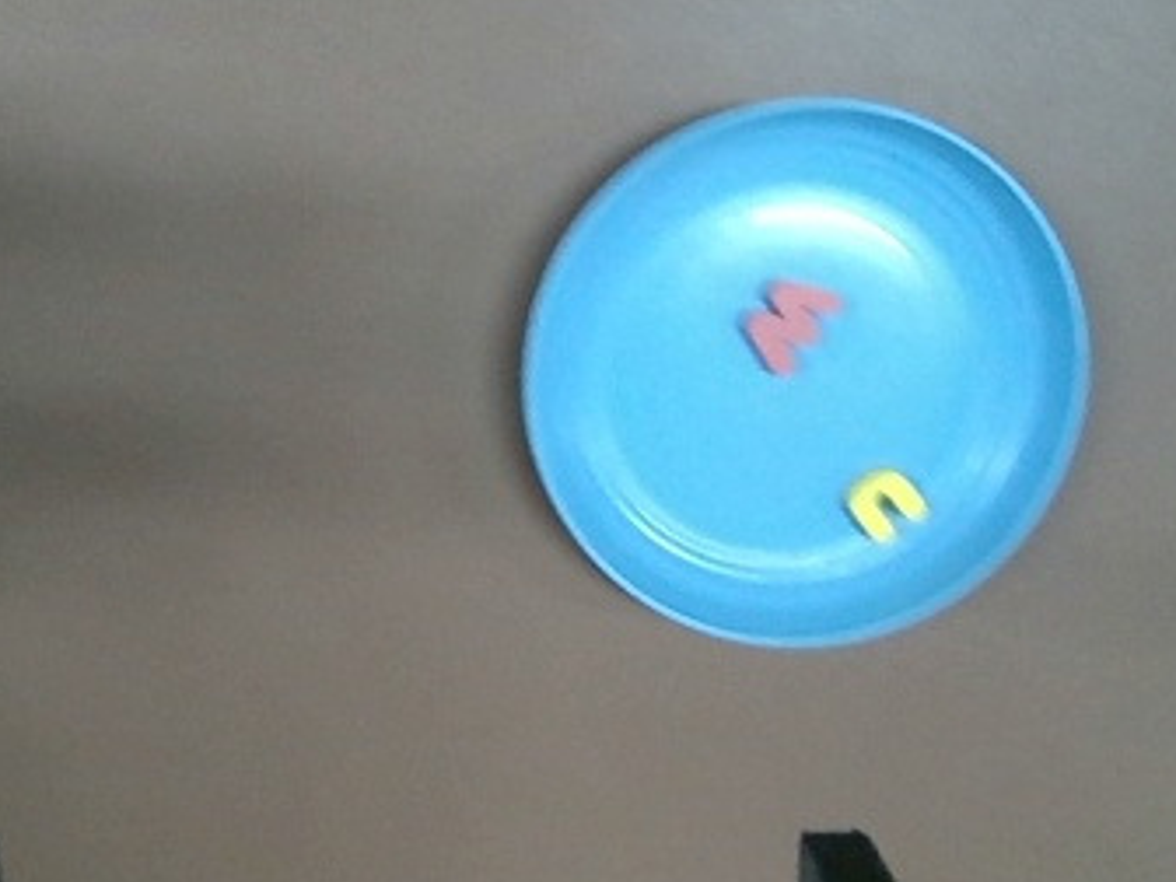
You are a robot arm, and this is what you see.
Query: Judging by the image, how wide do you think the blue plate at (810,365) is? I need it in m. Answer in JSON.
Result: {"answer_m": 0.20}
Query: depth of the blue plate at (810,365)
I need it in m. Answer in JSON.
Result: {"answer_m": 0.49}
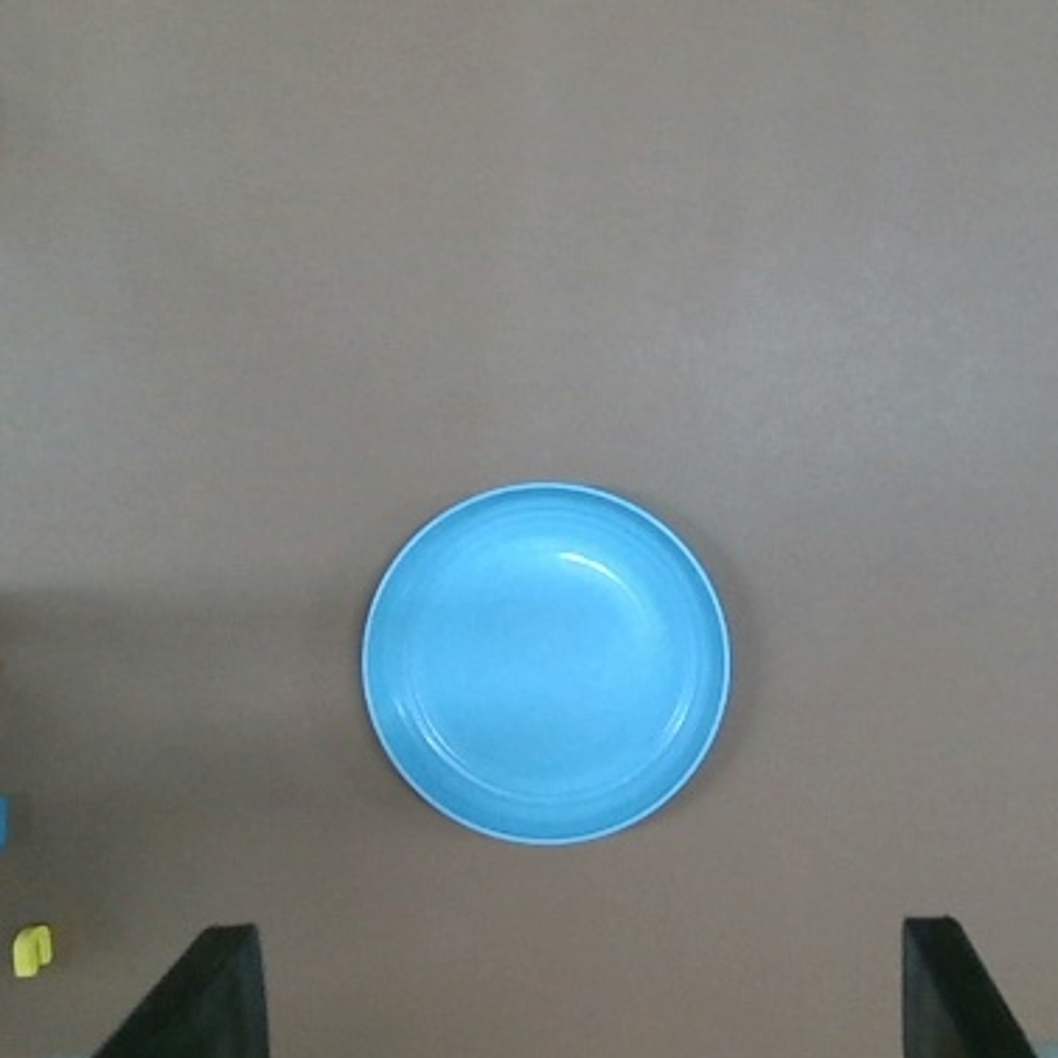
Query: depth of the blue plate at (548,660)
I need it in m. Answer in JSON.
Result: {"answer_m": 0.60}
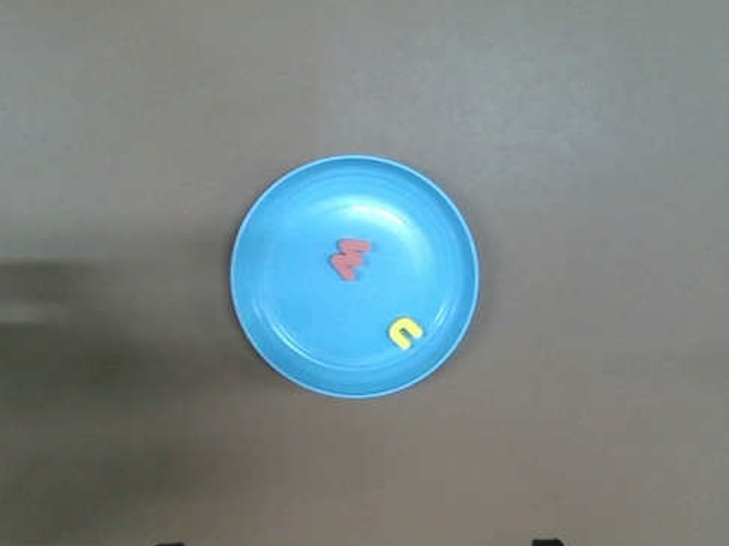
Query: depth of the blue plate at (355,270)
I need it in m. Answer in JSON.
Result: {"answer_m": 0.48}
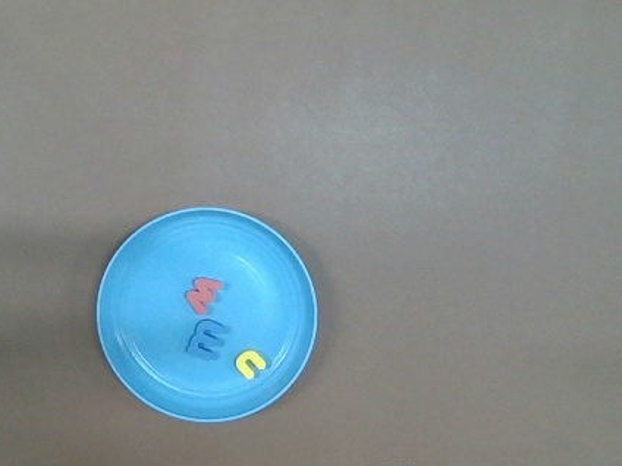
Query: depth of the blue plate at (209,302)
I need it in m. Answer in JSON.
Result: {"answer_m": 0.53}
